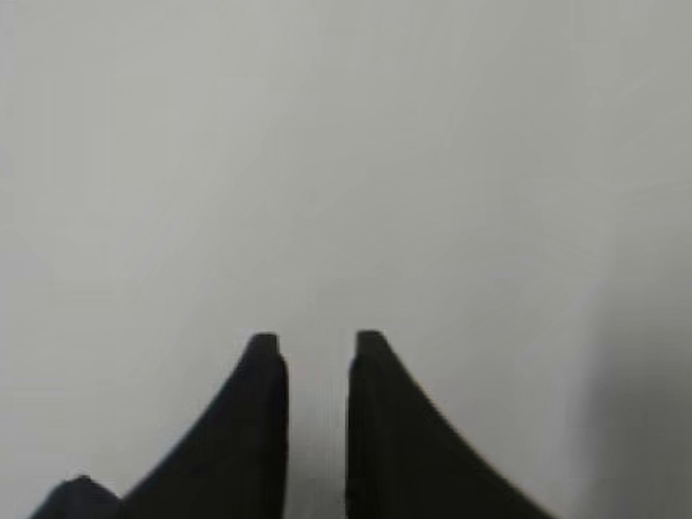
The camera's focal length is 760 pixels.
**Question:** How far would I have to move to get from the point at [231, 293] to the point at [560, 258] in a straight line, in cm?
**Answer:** Around 11.7 centimeters

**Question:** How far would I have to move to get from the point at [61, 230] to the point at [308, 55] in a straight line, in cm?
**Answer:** Around 13.2 centimeters

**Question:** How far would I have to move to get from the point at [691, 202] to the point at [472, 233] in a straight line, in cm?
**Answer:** Around 6.3 centimeters

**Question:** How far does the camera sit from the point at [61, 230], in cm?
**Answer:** Around 32.8 centimeters

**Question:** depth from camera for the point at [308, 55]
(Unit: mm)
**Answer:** Around 294 millimeters

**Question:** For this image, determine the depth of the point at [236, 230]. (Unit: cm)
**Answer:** Around 28.8 centimeters

